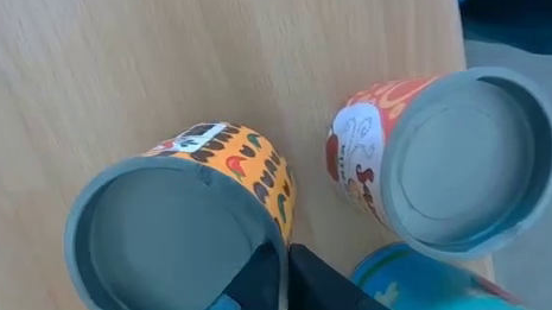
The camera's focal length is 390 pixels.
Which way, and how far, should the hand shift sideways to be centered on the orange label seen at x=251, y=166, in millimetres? left: 8
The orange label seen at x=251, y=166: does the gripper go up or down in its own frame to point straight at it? up
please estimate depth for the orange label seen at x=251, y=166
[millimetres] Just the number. 113
